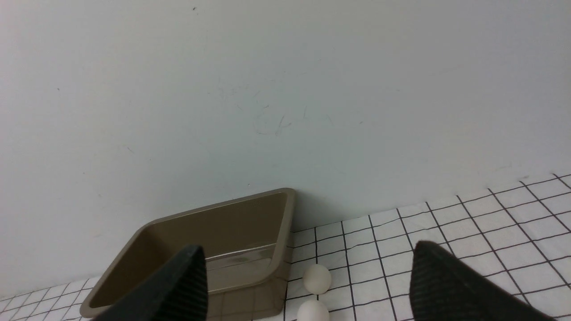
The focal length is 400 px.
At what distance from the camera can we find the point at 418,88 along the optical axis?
58.4 cm

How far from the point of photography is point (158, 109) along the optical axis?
634mm

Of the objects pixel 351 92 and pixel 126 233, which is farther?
pixel 126 233

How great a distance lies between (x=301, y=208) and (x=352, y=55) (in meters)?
0.272

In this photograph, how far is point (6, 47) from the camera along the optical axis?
607 millimetres

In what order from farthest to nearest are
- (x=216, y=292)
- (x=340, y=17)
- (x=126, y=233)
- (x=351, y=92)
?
(x=126, y=233), (x=351, y=92), (x=340, y=17), (x=216, y=292)

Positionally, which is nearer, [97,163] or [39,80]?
[39,80]

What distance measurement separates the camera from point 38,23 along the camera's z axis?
587 mm

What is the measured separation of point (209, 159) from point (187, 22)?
215mm

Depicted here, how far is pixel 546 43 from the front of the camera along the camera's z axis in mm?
540

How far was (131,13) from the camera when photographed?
1.873 ft

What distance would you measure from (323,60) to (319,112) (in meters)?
0.078

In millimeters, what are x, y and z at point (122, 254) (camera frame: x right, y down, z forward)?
(-279, 141, 659)

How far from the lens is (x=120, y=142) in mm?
668

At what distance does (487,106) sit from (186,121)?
1.483 ft

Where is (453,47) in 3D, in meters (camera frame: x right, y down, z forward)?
(0.217, -0.163, 0.554)

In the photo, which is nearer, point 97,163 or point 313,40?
point 313,40

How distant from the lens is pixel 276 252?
0.525m

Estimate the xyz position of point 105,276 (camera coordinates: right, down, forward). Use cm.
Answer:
(-28.6, 16.4, 61.5)

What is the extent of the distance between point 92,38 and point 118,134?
15.1 centimetres

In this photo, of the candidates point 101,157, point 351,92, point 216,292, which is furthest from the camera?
point 101,157

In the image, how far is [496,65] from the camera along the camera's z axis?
56.0 centimetres

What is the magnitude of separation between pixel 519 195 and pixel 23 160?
810 millimetres
